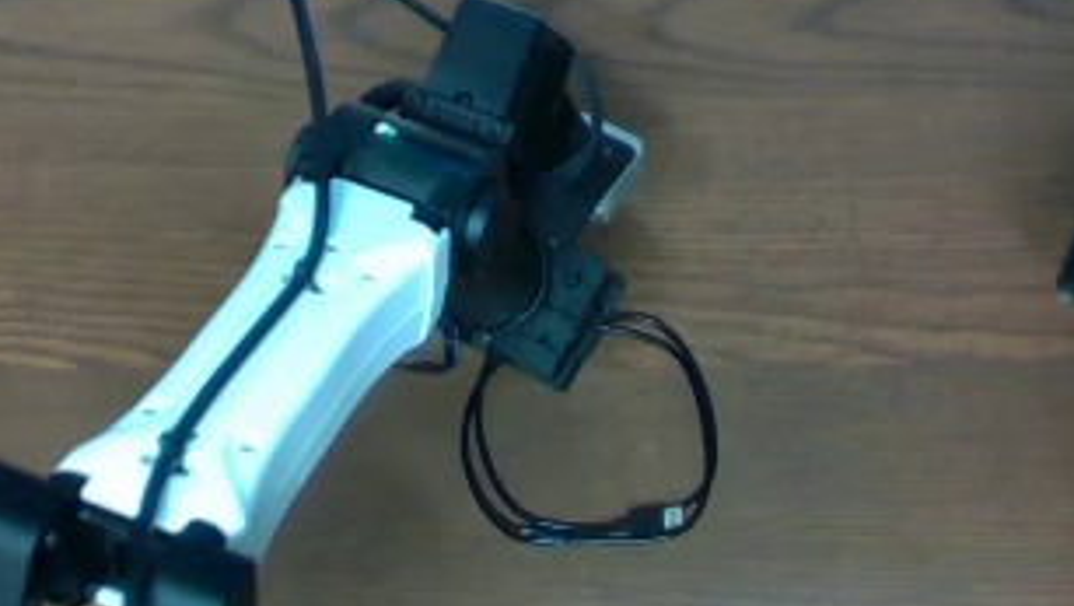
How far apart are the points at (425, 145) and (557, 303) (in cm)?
17.7
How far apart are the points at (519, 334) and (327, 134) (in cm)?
19.4
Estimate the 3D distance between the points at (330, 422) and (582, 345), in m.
0.253
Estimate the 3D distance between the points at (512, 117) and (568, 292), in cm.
11.3
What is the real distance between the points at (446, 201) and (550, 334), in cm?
19.0
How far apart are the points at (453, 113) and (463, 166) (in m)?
0.070
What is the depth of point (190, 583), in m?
0.464
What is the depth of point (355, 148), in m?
0.607
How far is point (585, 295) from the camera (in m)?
0.772
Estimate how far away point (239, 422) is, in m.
0.512
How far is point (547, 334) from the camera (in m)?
0.775
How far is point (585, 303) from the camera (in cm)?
77.1
